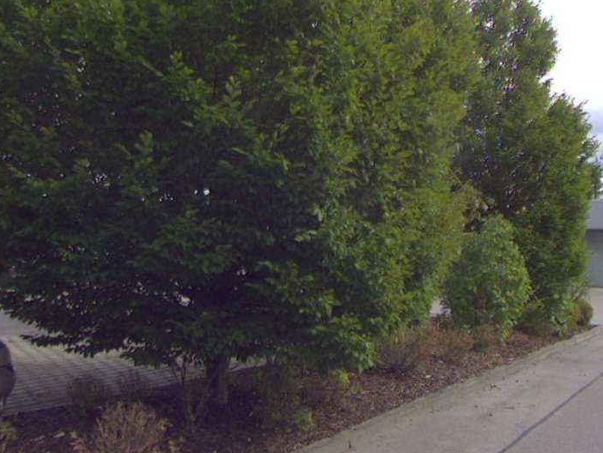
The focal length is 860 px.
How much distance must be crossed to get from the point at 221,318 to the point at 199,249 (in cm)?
87

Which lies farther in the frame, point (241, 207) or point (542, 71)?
point (542, 71)

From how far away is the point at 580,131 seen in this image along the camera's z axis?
14.4 meters

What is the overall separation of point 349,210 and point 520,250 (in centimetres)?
760

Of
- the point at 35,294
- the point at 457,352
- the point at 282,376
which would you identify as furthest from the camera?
the point at 457,352

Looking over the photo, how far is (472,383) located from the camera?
9542 mm

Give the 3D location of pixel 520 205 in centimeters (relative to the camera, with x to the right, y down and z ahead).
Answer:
(347, -32, 1442)

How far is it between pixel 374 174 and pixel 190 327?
1564 mm

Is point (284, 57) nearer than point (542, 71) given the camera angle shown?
Yes

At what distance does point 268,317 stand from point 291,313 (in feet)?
0.68

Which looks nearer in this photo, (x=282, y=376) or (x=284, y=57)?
(x=284, y=57)

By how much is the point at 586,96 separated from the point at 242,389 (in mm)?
9319

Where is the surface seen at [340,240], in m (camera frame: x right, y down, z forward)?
(0.25, 0.10, 5.98)

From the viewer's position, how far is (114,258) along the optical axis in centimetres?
571

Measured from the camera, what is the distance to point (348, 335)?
556cm

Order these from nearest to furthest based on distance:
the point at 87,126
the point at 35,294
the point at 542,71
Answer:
the point at 87,126, the point at 35,294, the point at 542,71

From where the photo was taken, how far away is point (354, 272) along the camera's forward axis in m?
5.73

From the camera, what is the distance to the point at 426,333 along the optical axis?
1141 centimetres

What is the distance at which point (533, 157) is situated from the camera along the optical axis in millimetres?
13985

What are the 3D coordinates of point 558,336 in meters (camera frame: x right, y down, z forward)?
(4.17, 1.75, 14.73)

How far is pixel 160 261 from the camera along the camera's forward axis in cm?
516

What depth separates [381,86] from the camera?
5.76 metres

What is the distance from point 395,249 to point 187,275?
4.77 feet
